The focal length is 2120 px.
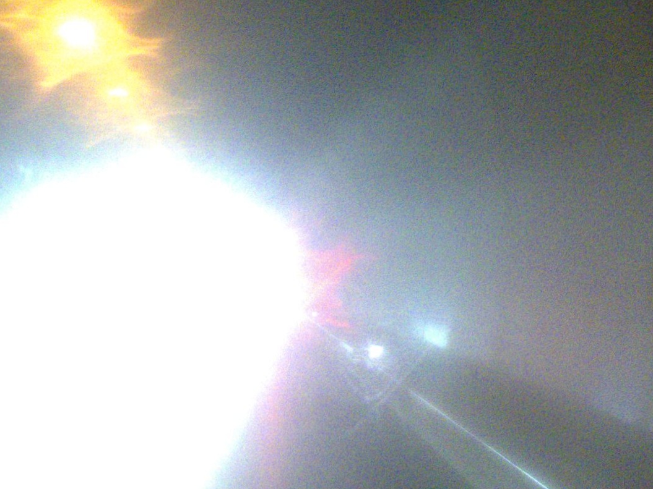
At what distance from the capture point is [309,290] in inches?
1402

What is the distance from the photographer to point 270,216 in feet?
117

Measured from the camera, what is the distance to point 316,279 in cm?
3551

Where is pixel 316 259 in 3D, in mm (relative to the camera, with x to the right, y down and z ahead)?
(-163, 258, 35517)

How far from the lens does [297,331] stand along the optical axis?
1402 inches

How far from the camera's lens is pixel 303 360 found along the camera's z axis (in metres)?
35.6

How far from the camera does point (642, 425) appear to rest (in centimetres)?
1729

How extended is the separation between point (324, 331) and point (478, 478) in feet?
67.0

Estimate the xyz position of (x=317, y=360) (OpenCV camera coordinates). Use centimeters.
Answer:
(-16, 193, 3562)

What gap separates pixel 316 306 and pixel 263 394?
173 centimetres

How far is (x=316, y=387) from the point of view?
35.5 metres

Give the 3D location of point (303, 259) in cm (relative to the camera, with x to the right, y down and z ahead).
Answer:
(-39, 26, 3555)

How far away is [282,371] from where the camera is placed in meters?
35.5

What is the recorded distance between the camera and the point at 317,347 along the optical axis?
3563cm
